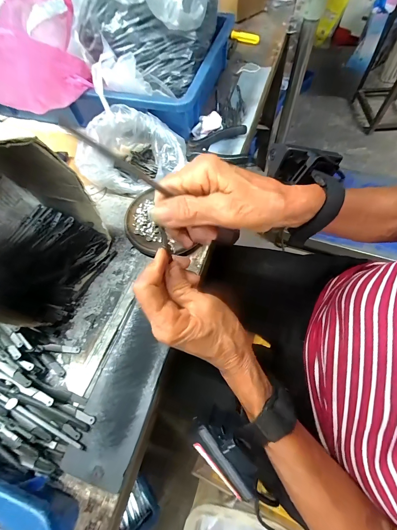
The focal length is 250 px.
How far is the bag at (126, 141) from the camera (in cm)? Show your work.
Opposite edges: (76, 150), (186, 150)
Real span ≈ 16.0 cm
Span in the image = 186 - 76 = 110 px
Distance = focal length × real span / span in the image = 250 × 16.0 / 110 = 36.4 cm
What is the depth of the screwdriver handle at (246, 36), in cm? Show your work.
Opposite edges: (230, 34), (259, 40)
Real span ≈ 6.7 cm
Span in the image = √((259 - 230)² + (40 - 34)²) = 30 px
Distance = focal length × real span / span in the image = 250 × 6.7 / 30 = 55.8 cm
